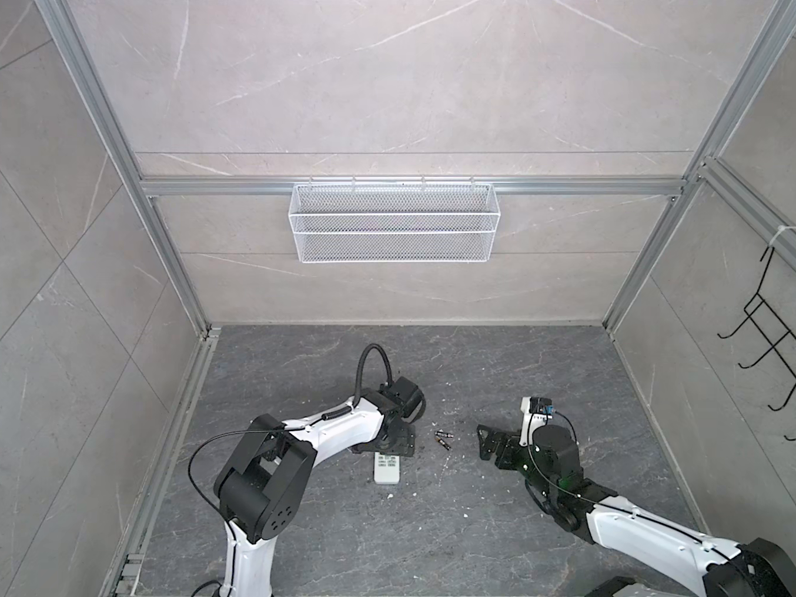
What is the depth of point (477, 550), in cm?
84.5
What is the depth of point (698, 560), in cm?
46.7
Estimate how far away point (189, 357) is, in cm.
122.3
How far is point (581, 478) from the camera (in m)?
0.681
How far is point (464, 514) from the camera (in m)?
0.885
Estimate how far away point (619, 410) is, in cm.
105.4
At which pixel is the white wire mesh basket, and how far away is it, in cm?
(357, 230), 89.6 cm
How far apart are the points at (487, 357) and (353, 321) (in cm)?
40.1
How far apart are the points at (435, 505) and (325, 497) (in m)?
0.231
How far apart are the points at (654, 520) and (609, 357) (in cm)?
69.8
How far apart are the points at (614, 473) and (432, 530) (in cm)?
43.4
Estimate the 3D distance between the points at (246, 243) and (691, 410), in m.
1.121
